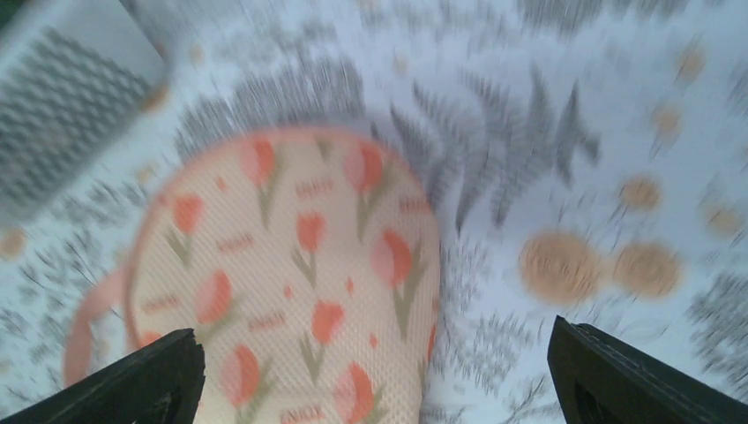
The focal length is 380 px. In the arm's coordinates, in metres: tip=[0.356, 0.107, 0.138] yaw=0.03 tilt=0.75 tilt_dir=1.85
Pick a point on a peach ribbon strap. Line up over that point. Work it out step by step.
Peach ribbon strap: at (105, 296)
Spot straight below the gripper: (435, 336)
Offset right in the image ≈ -0.244 m
Offset up in the image ≈ 0.026 m
Image right, in the arm's axes = (cos(yaw), sin(yaw)) = (cos(0.03), sin(0.03)) = (1.000, 0.030)
Image up, in the arm's axes = (-sin(yaw), cos(yaw)) = (-0.030, 1.000)
Move = offset right · image right + offset up · image up = -0.244 · (1.000, 0.030) + 0.026 · (-0.030, 1.000) = (-0.245, 0.019) m
New position = tip + move = (0.356, 0.107) + (-0.245, 0.019) = (0.111, 0.126) m
Distance to move = √((-0.245)² + 0.019²) = 0.246 m
Lined up already (within 0.02 m)? 0.246 ≥ 0.02, so no
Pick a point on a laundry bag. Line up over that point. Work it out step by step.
Laundry bag: at (284, 260)
Spot straight below the gripper: (435, 336)
Offset right in the image ≈ -0.081 m
Offset up in the image ≈ 0.041 m
Image right, in the arm's axes = (cos(yaw), sin(yaw)) = (cos(0.03), sin(0.03)) = (1.000, 0.030)
Image up, in the arm's axes = (-sin(yaw), cos(yaw)) = (-0.030, 1.000)
Move = offset right · image right + offset up · image up = -0.081 · (1.000, 0.030) + 0.041 · (-0.030, 1.000) = (-0.082, 0.039) m
New position = tip + move = (0.356, 0.107) + (-0.082, 0.039) = (0.274, 0.146) m
Distance to move = √((-0.082)² + 0.039²) = 0.091 m
Lined up already (within 0.02 m)? 0.091 ≥ 0.02, so no
